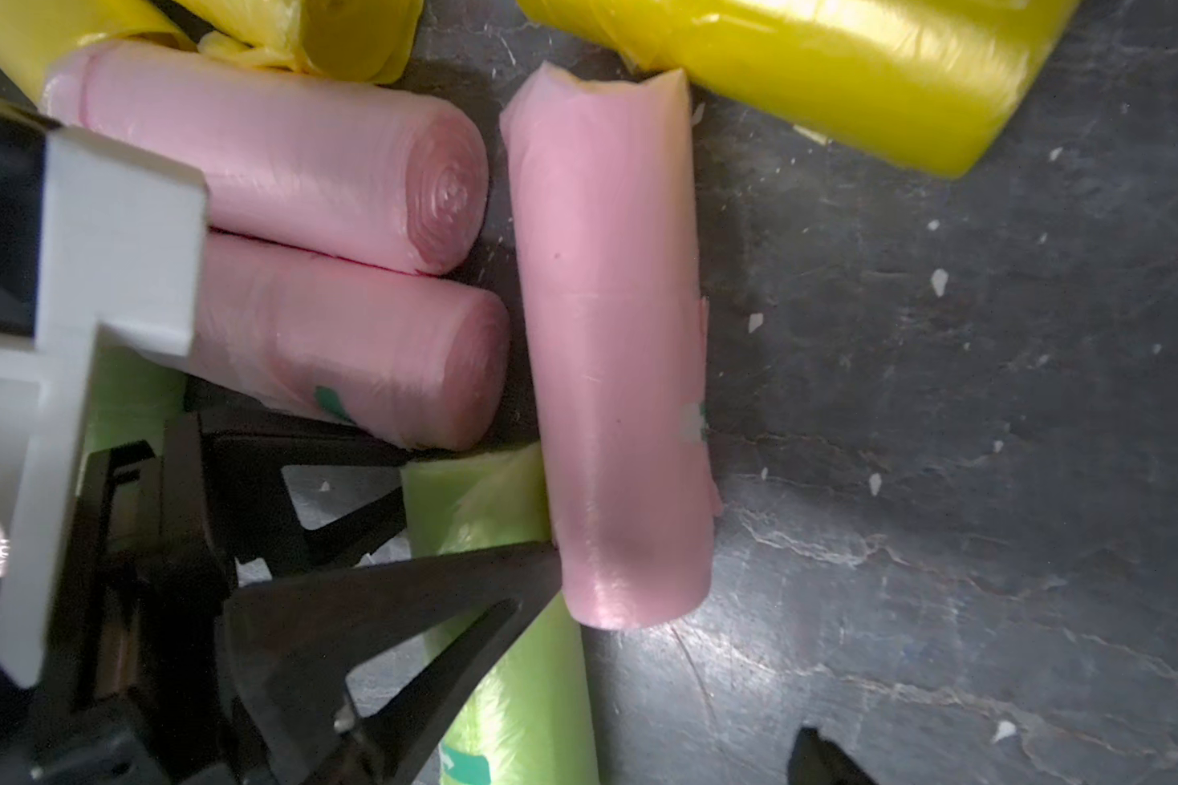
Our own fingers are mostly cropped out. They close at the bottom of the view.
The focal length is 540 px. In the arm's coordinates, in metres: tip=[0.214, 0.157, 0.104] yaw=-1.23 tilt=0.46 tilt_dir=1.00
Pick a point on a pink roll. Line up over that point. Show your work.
Pink roll: pixel (603, 348)
Going straight down, the gripper lands at: (657, 632)
Error right in the picture ≈ -0.015 m
Error up in the picture ≈ 0.071 m
Picture right, in the arm's axes = (cos(yaw), sin(yaw)) = (cos(-1.23), sin(-1.23)) = (0.334, -0.942)
Picture up, in the arm's axes = (-sin(yaw), cos(yaw)) = (0.942, 0.334)
Move = error right * picture right + error up * picture up = -0.015 * (0.334, -0.942) + 0.071 * (0.942, 0.334) = (0.062, 0.038) m
Target = tip + move = (0.214, 0.157) + (0.062, 0.038) = (0.276, 0.195) m
Length of the move = sqrt(0.062^2 + 0.038^2) = 0.073 m
Lined up already (within 0.02 m)? 0.073 >= 0.02, so no
